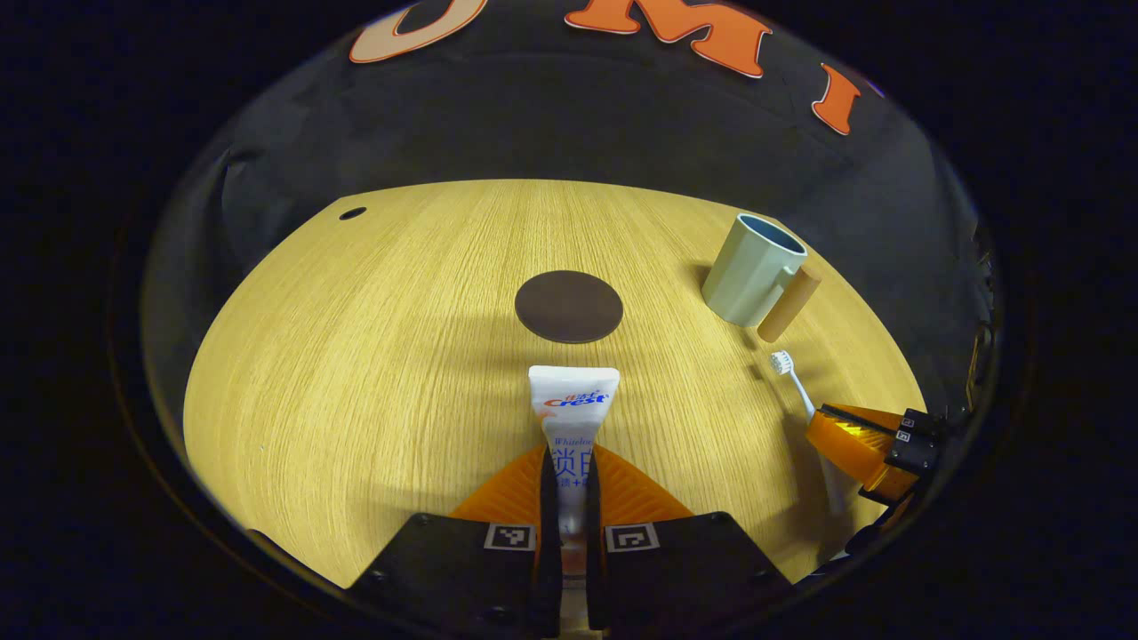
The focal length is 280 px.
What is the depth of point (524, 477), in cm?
10.4
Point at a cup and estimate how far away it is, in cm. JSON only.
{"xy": [760, 285], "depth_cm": 21.9}
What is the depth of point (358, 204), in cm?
39.5
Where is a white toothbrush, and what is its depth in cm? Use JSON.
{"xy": [780, 358], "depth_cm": 18.7}
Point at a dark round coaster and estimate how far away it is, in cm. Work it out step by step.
Location: (566, 303)
Opposite edges: (515, 306), (622, 306)
Size in pixels = 622 − 515 = 107 px
Real size ≈ 9.7 cm
Distance from the camera = focal length × real size / size in pixels = 280 × 9.7 / 107 = 25.4 cm
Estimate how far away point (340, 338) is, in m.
0.196
